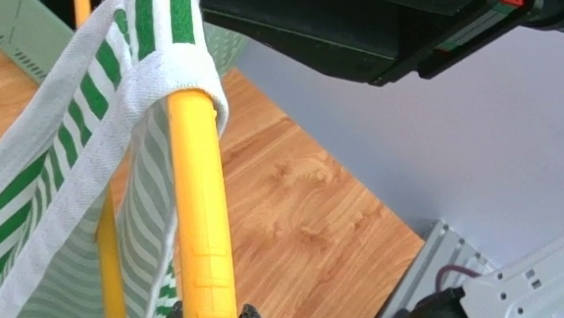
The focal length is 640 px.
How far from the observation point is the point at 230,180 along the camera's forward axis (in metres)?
0.769

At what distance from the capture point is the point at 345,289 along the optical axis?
749mm

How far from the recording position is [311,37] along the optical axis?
0.196m

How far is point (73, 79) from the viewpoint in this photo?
0.170m

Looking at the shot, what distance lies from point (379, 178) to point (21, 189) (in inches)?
30.86

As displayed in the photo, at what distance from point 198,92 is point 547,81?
735 millimetres

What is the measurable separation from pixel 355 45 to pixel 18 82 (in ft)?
1.923

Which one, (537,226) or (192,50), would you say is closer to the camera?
(192,50)

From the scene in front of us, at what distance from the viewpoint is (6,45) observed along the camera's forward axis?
2.320 ft

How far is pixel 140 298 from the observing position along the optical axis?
18.1 cm

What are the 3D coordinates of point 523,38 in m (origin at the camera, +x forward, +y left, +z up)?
(0.784, -0.275, 0.135)

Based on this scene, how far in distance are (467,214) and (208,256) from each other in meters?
0.845

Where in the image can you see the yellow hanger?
[203, 198]

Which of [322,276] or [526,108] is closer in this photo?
[322,276]

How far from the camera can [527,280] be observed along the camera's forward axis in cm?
55.5

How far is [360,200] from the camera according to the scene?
0.878m

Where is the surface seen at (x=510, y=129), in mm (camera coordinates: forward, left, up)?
(836, -283, 34)

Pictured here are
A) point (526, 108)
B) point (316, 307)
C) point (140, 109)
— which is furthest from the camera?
point (526, 108)
